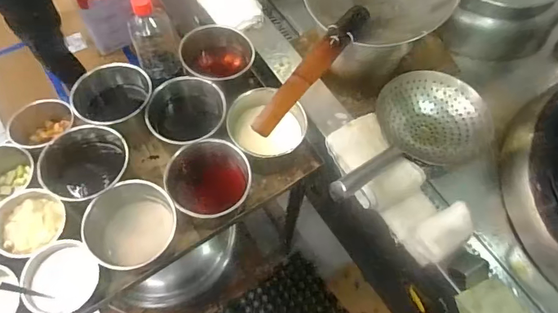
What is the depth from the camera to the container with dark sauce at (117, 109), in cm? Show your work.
Edge pixels: (132, 64), (132, 147)
Actual size across the view ≈ 16.8 cm
Size in the image = 147 - 64 = 83 px
Focal length ≈ 430 px
Distance = focal length · actual size / size in the image = 430 · 16.8 / 83 = 87.0 cm
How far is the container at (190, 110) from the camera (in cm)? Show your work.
Edge pixels: (145, 111), (226, 110)
Actual size across the view ≈ 16.1 cm
Size in the image = √((226 - 145)² + (111 - 110)²) = 81 px
Distance = focal length · actual size / size in the image = 430 · 16.1 / 81 = 85.5 cm
